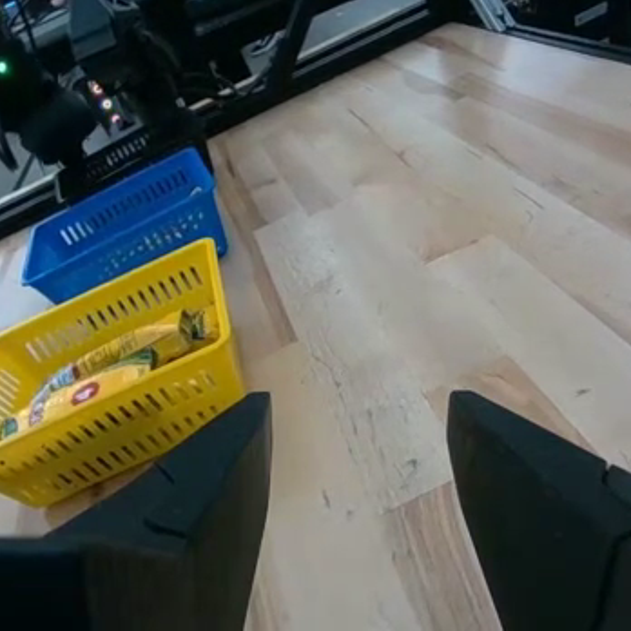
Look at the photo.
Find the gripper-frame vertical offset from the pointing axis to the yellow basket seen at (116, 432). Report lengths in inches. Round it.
4 down
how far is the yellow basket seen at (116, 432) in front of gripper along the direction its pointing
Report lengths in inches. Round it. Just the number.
6
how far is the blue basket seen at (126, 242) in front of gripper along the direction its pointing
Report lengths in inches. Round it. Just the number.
12
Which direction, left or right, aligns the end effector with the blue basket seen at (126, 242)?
left
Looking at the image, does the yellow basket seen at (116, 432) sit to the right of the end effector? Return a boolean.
False
